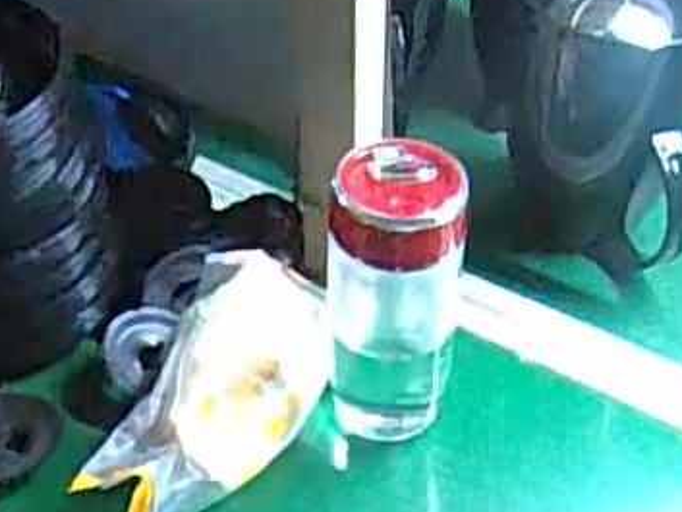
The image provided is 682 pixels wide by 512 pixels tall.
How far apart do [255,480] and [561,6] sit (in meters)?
0.353

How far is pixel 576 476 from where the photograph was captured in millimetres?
655

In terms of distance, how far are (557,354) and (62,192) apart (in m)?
0.315

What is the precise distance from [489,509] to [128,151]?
1.137 ft

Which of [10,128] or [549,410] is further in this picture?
[549,410]

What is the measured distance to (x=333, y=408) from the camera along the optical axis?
685mm

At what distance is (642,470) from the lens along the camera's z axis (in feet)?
2.166

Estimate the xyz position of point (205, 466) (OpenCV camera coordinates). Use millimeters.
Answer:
(-70, 110, 615)

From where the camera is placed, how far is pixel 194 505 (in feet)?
2.032

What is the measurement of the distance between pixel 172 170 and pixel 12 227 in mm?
195

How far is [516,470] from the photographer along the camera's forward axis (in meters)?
0.659

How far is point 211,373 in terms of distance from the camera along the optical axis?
639 millimetres

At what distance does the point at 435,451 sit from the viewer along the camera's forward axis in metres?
0.669

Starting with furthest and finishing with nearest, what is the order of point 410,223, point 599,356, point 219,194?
point 219,194, point 599,356, point 410,223

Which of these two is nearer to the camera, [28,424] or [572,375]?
[28,424]

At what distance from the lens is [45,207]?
25.74 inches

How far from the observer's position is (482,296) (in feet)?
2.430

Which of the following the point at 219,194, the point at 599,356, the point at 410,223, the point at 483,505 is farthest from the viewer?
the point at 219,194

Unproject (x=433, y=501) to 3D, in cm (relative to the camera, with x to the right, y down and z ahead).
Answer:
(5.2, 13.8, 65.7)

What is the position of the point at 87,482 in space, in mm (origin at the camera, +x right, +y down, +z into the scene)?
(-126, 113, 594)

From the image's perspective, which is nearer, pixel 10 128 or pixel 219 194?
pixel 10 128

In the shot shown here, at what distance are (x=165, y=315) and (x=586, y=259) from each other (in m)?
0.288

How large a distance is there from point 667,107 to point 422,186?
23.2cm
